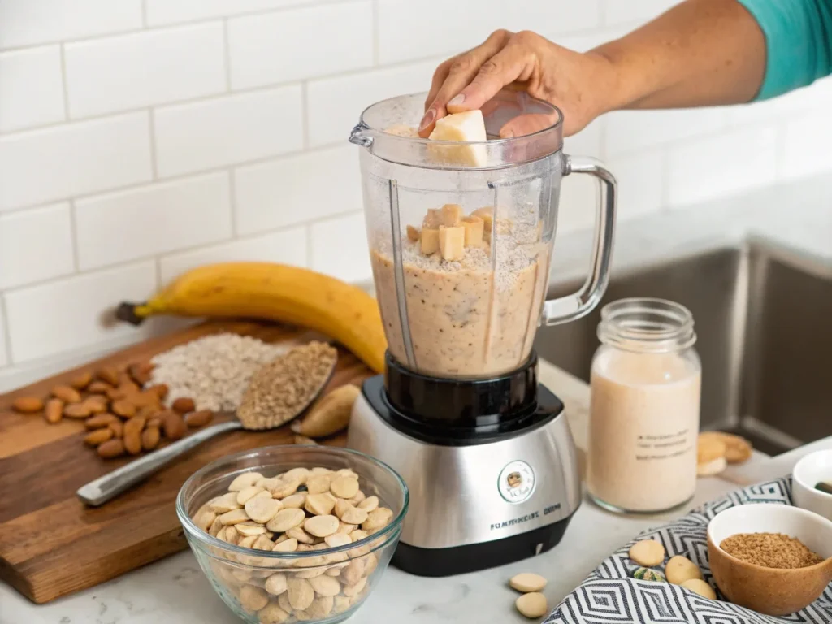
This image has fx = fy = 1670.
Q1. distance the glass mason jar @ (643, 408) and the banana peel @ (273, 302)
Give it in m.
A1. approximately 0.37 m

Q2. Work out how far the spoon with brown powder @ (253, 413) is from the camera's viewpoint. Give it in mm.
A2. approximately 1264 mm

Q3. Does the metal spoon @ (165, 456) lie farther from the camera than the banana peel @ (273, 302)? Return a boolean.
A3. false

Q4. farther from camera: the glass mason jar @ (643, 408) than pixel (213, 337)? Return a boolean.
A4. false

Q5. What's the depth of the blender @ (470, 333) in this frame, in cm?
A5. approximately 110 cm

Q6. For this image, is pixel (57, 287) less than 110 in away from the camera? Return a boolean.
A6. true

